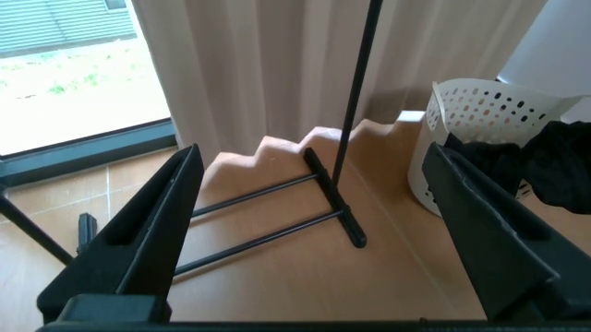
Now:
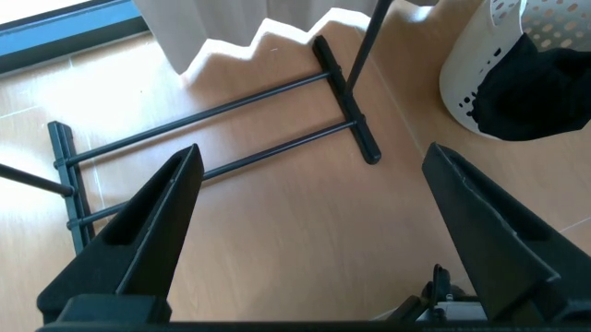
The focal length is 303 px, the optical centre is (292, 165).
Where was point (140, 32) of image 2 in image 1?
[169, 147]
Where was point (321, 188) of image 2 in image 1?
[315, 270]
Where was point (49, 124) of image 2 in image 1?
[80, 216]
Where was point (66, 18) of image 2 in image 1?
[113, 138]
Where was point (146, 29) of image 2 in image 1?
[174, 144]
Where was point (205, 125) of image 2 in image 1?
[213, 217]
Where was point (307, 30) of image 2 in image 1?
[298, 143]
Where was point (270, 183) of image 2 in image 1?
[268, 265]
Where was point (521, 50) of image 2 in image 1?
[450, 143]
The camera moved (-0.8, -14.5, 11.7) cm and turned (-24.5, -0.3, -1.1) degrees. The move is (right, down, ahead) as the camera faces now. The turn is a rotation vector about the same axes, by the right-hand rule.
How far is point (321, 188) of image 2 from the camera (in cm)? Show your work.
Match in image 1: (315, 270)
Lens distortion: small
Without the rotation = (315, 270) rotated by (24.5, 0.3, 1.1) degrees = (315, 137)
Disparity in y = 137 - 188 = -51 px
Pixels from centre = 137 - 165 = -28 px
Depth = (focal length × move down - pixels from centre × move ahead) / disparity = (303 × (-14.5) - (-28) × 11.7) / (-51) = (-4393.5 - (-327.6)) / (-51) = -4065.9 / (-51) = 79.7 cm
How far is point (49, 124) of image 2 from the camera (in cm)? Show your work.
Match in image 1: (80, 216)
Lens distortion: small
Without the rotation = (80, 216) rotated by (24.5, 0.3, 1.1) degrees = (78, 80)
Disparity in y = 80 - 124 = -44 px
Pixels from centre = 80 - 165 = -85 px
Depth = (focal length × move down - pixels from centre × move ahead) / disparity = (303 × (-14.5) - (-85) × 11.7) / (-44) = (-4393.5 - (-994.5)) / (-44) = -3399 / (-44) = 77.2 cm
